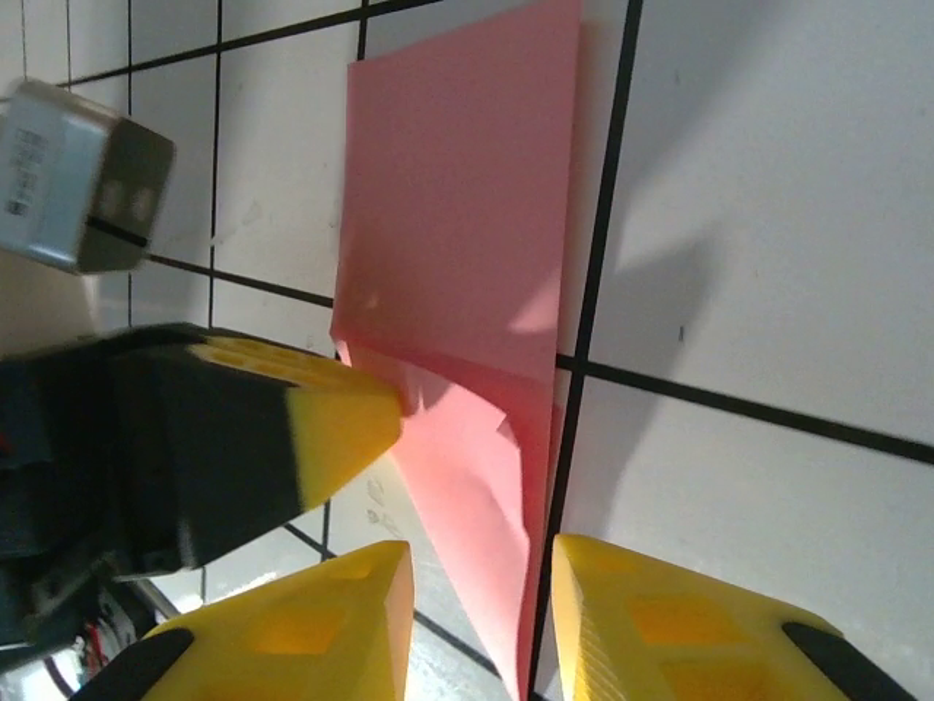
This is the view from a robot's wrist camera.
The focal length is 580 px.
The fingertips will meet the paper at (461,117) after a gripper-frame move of 0.4 centimetres left, 6.0 centimetres up and 11.5 centimetres forward.
